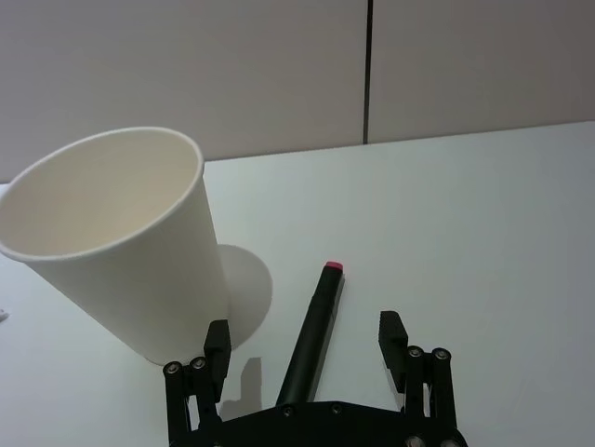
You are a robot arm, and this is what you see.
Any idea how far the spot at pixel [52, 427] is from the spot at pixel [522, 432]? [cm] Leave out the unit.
25.4
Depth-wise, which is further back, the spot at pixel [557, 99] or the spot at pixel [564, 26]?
spot at pixel [557, 99]
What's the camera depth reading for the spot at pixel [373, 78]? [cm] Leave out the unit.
30.6
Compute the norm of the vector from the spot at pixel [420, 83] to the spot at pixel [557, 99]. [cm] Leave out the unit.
13.0
